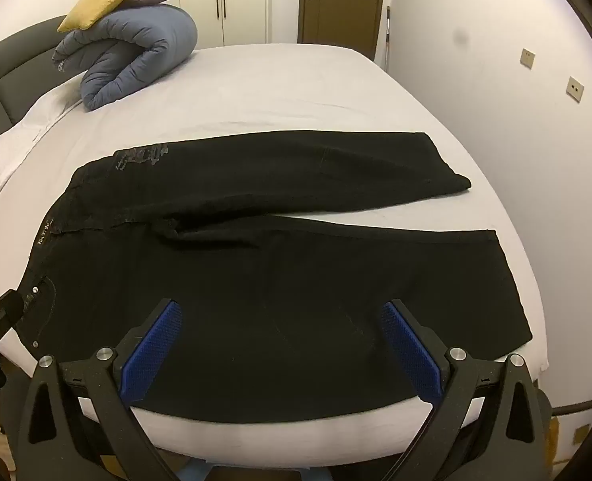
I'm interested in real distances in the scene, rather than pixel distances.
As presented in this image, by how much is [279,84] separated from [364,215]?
54.7 cm

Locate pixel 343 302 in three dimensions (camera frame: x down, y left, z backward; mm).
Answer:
(73, -56, -281)

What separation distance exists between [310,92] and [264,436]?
0.762 metres

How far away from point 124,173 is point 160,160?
80 mm

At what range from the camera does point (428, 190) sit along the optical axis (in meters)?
0.400

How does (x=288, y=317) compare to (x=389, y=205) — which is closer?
(x=288, y=317)

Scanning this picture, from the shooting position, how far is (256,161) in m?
0.413

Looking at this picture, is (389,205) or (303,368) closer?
(303,368)

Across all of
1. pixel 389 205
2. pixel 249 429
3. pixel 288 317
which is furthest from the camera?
pixel 389 205

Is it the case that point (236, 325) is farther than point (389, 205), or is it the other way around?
point (389, 205)

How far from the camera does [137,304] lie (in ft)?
0.840

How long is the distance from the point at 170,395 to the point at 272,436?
0.118 meters

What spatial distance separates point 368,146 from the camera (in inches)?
17.95

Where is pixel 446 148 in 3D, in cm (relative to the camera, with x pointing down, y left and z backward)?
(-22.7, -37.9, -50.1)

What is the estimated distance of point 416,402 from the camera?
214mm

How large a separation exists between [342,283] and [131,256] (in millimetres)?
290

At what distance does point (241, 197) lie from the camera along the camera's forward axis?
13.68 inches

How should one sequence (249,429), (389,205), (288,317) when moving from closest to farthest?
(249,429), (288,317), (389,205)

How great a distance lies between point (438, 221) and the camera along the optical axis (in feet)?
1.204

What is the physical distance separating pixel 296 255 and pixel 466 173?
454 millimetres

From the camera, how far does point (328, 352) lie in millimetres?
245

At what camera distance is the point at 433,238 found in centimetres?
34.2

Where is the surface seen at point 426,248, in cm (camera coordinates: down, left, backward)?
(1.1, -19.6, -33.1)
